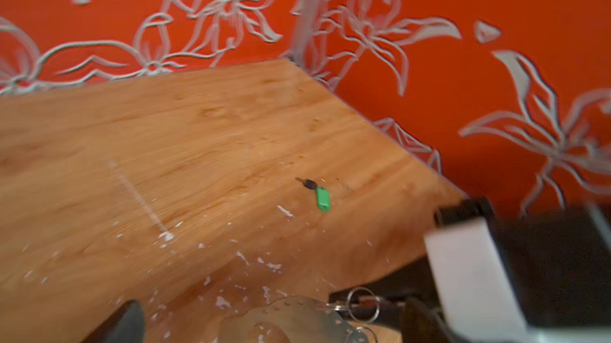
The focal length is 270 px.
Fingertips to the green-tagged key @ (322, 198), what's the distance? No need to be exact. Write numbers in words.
fifteen inches

